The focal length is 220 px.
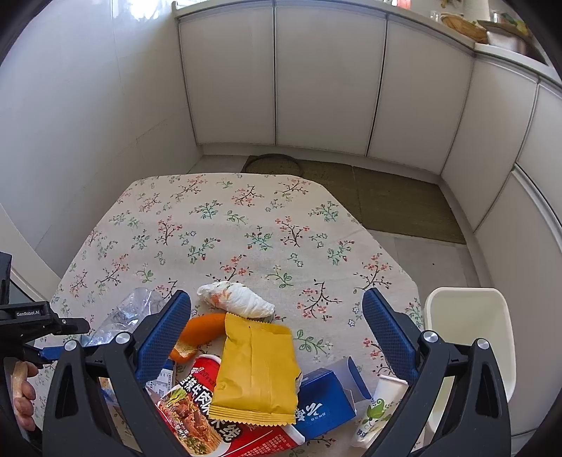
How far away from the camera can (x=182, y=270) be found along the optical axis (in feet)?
0.948

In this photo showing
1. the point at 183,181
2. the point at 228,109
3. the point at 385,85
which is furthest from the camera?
the point at 228,109

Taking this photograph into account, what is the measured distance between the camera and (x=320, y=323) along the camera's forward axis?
23.8 centimetres

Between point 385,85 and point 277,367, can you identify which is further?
point 385,85

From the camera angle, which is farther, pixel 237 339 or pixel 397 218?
pixel 397 218

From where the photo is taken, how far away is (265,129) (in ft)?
2.863

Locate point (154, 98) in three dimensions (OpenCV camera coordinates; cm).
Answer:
(-45.3, -49.7, 59.3)

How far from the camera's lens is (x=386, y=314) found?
0.083m

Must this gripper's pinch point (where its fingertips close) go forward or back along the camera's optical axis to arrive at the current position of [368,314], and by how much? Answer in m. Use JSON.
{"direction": "back", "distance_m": 0.031}

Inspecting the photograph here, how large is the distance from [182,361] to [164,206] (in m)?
0.283

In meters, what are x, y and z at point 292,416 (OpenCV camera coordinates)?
(0.011, 0.128, 0.110)

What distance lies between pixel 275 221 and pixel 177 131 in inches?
29.68

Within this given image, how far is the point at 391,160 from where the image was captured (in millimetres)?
853

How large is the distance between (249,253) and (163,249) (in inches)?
5.51

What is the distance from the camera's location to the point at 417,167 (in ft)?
2.745

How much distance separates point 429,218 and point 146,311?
0.948m

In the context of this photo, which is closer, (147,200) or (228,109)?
(147,200)

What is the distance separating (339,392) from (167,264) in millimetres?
279

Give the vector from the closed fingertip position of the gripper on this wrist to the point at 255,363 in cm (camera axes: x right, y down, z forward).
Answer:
(-1.8, 6.8, 2.2)

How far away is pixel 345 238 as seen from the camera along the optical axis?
330 mm

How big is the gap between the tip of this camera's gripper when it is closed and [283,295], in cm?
14.4

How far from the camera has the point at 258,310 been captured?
0.231 meters

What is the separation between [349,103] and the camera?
70.8cm

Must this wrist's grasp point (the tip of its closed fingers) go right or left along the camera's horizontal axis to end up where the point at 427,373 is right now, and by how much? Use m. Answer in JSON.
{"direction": "right", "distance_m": 0.047}

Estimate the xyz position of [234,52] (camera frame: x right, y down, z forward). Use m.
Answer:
(-0.163, -0.702, 0.617)

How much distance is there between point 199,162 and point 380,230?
89.8 centimetres

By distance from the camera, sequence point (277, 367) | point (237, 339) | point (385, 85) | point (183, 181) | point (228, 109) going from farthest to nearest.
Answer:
point (228, 109) > point (385, 85) > point (183, 181) > point (237, 339) > point (277, 367)
